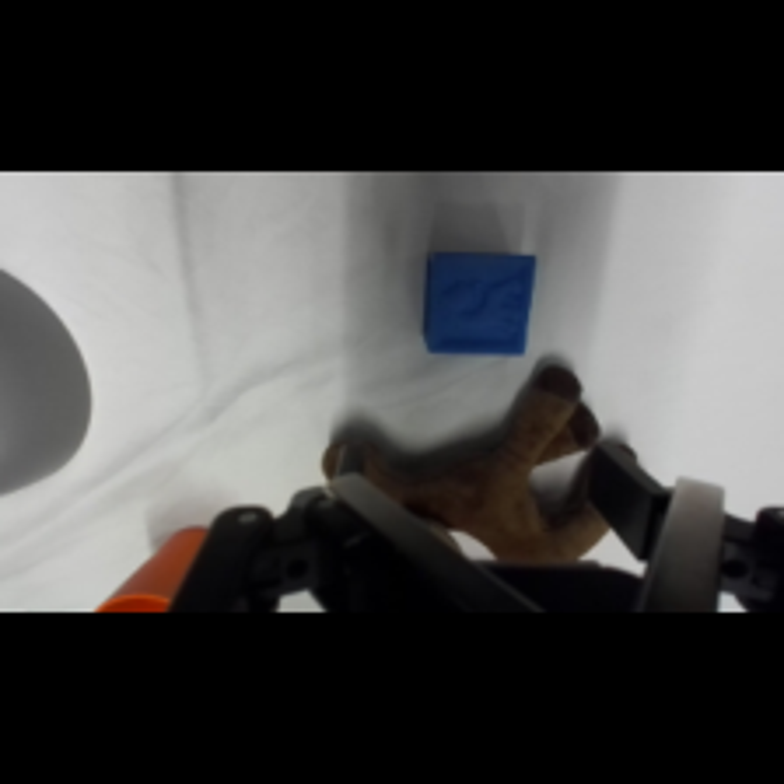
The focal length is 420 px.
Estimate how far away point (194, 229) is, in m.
0.27
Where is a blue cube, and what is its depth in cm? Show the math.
Location: (481, 302)
Edges: (424, 300), (529, 305)
Span in pixels = √((529 - 424)² + (305 - 300)²) = 105 px
Actual span ≈ 6.0 cm
Depth = focal length × actual span / span in pixels = 420 × 6.0 / 105 = 24.0 cm
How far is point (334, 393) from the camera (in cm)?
30.3
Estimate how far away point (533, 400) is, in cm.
28.2
